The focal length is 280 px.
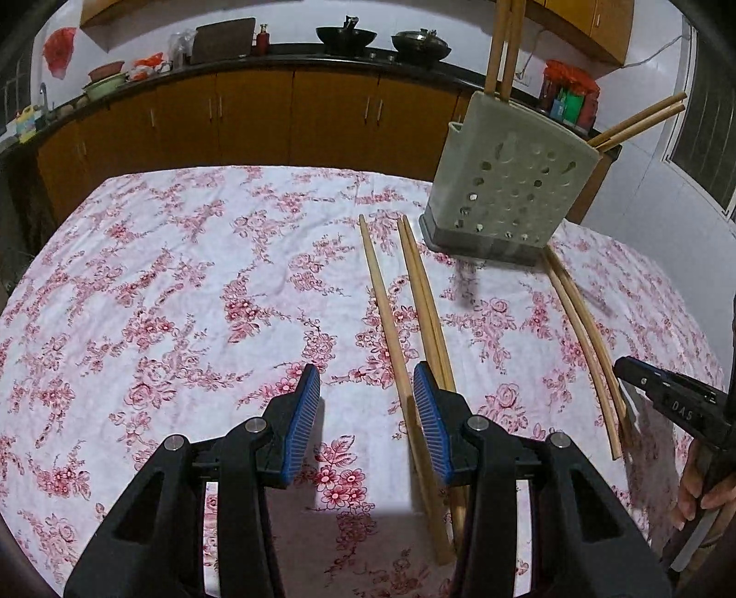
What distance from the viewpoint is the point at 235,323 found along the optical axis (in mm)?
165

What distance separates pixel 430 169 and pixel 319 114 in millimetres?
625

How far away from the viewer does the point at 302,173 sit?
0.313 metres

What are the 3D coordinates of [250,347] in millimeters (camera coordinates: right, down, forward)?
(-69, 29, 156)

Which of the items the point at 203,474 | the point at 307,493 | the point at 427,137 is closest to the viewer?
the point at 203,474

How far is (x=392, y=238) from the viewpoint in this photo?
9.85 inches

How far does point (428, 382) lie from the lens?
106mm

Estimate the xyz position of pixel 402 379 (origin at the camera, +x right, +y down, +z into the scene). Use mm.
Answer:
(20, 46, 158)

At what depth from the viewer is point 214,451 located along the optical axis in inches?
2.74

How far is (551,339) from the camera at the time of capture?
0.650ft

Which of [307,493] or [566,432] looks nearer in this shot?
[307,493]

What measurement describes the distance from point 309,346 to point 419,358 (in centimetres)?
6.7

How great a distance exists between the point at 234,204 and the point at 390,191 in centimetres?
17.3

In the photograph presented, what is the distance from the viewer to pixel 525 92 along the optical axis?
135.3 cm

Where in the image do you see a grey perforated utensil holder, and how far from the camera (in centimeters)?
(506, 184), 19.5 centimeters

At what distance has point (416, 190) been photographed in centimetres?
32.6

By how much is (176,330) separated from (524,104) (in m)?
1.779

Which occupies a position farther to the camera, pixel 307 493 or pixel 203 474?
pixel 307 493
